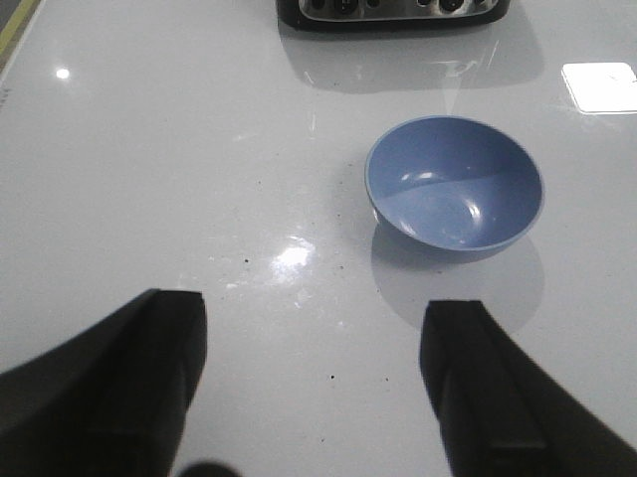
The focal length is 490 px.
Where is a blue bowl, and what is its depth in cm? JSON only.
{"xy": [450, 179], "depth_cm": 43.4}
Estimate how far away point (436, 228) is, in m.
0.412
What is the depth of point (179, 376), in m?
0.091
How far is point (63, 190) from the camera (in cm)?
44.7
